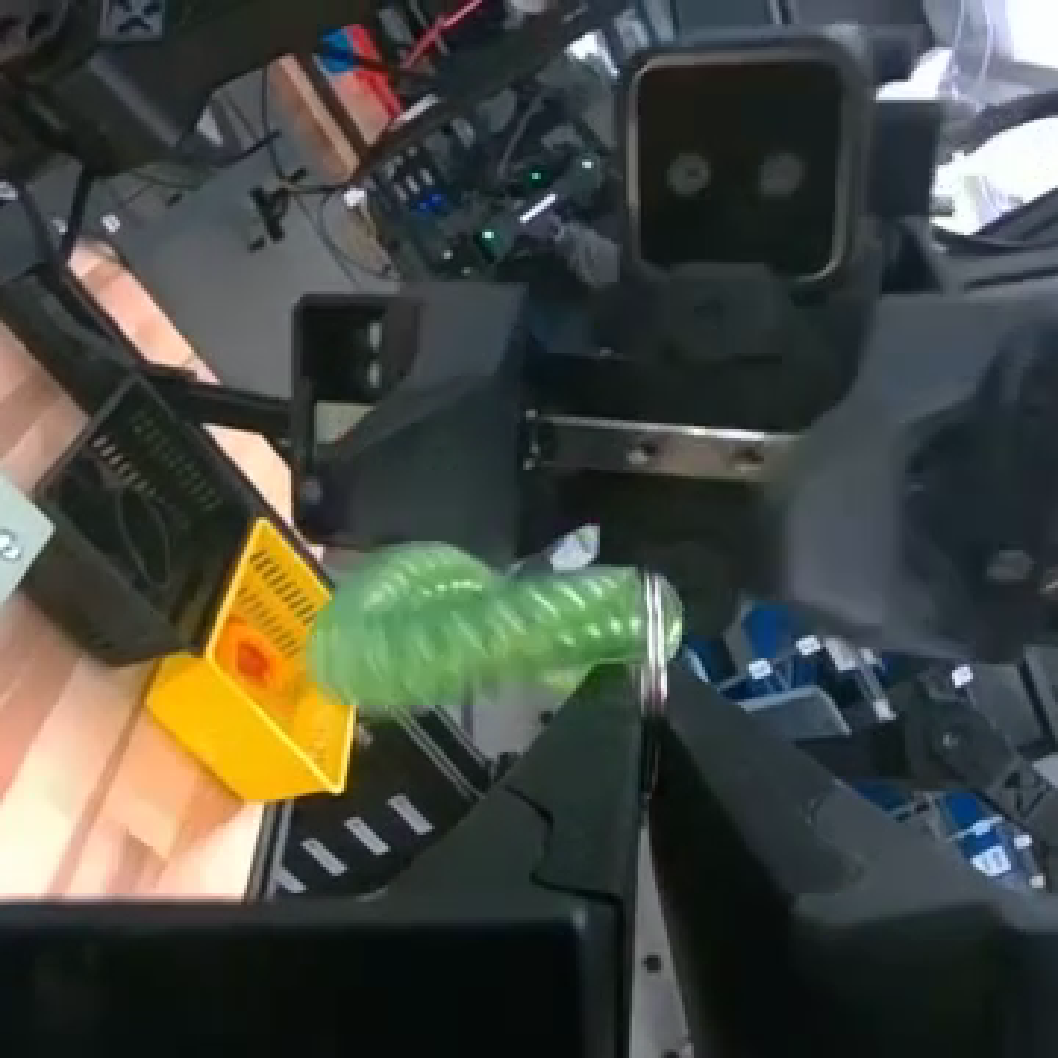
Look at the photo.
the basket near [145, 501] est. width ... 0.108 m.
deeper object, the basket near [145, 501] vs the yellow bin ... The basket.
the green coil depth value ... 0.104 m.
the green coil near [439, 630] distance from the basket near [145, 501] ... 0.531 m.
